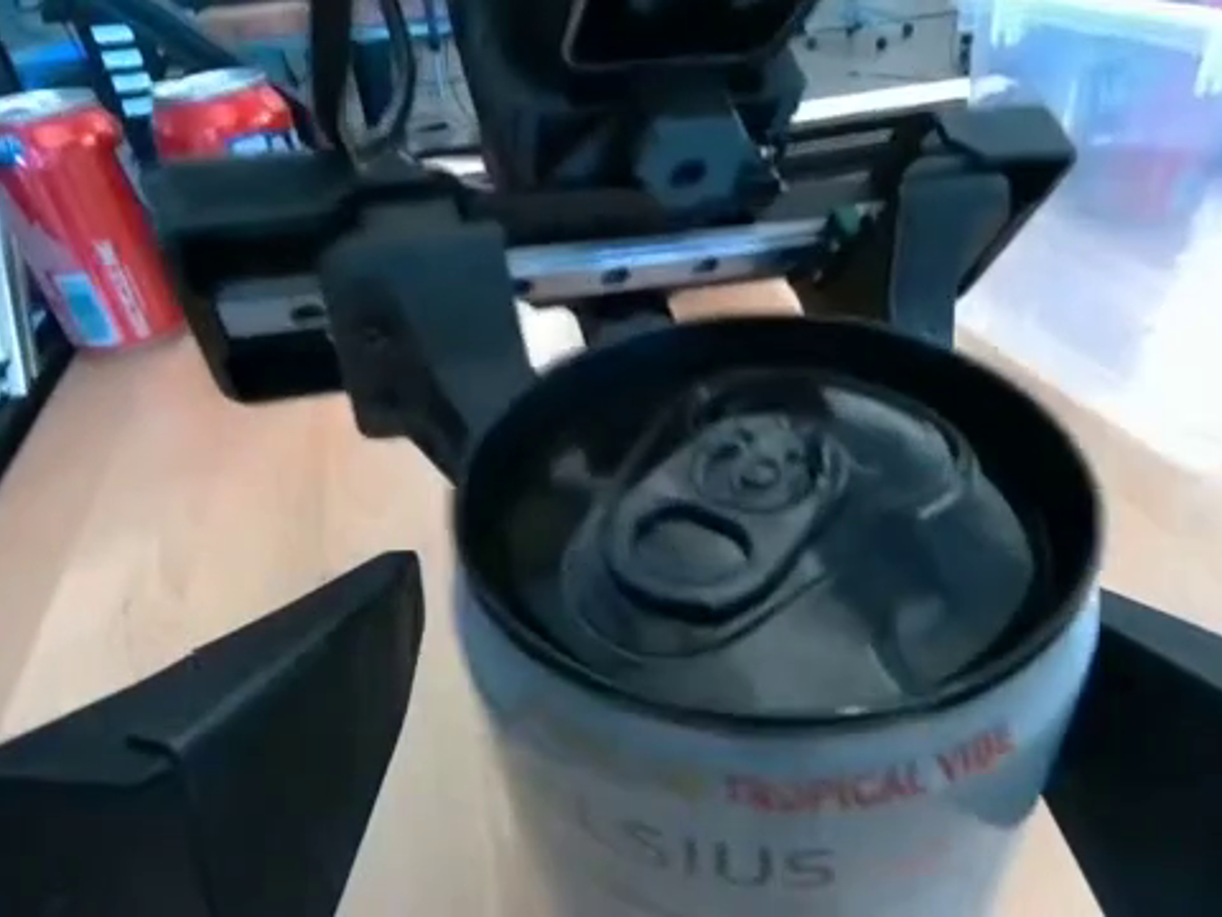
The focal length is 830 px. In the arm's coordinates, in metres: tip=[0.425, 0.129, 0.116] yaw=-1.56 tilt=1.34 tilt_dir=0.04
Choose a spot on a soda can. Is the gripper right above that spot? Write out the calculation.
Soda can: at (780, 533)
Spot straight below the gripper: (711, 601)
Error right in the picture ≈ 0.007 m
Error up in the picture ≈ -0.015 m (as if seen from straight overhead; perspective puts the point's pixel above the landing spot)
Picture right, in the arm's axes = (cos(yaw), sin(yaw)) = (cos(-1.56), sin(-1.56)) = (0.011, -1.000)
Picture up, in the arm's axes = (-sin(yaw), cos(yaw)) = (1.000, 0.011)
Move = error right × picture right + error up × picture up = 0.007 × (0.011, -1.000) + (-0.015) × (1.000, 0.011) = (-0.015, -0.007) m
Goal = tip + move = (0.425, 0.129) + (-0.015, -0.007) = (0.410, 0.122) m
Distance to move = √((-0.015)² + (-0.007)²) = 0.017 m
Lined up (within 0.02 m)? 0.017 < 0.02, so yes
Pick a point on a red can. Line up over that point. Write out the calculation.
Red can: at (47, 138)
Spot straight below the gripper: (711, 601)
Error right in the picture ≈ -0.286 m
Error up in the picture ≈ 0.321 m
Picture right, in the arm's axes = (cos(yaw), sin(yaw)) = (cos(-1.56), sin(-1.56)) = (0.011, -1.000)
Picture up, in the arm's axes = (-sin(yaw), cos(yaw)) = (1.000, 0.011)
Move = error right × picture right + error up × picture up = -0.286 × (0.011, -1.000) + 0.321 × (1.000, 0.011) = (0.318, 0.290) m
Goal = tip + move = (0.425, 0.129) + (0.318, 0.290) = (0.743, 0.419) m
Distance to move = √(0.318² + 0.290²) = 0.430 m
Already lined up (within 0.02 m)? 0.430 ≥ 0.02, so no
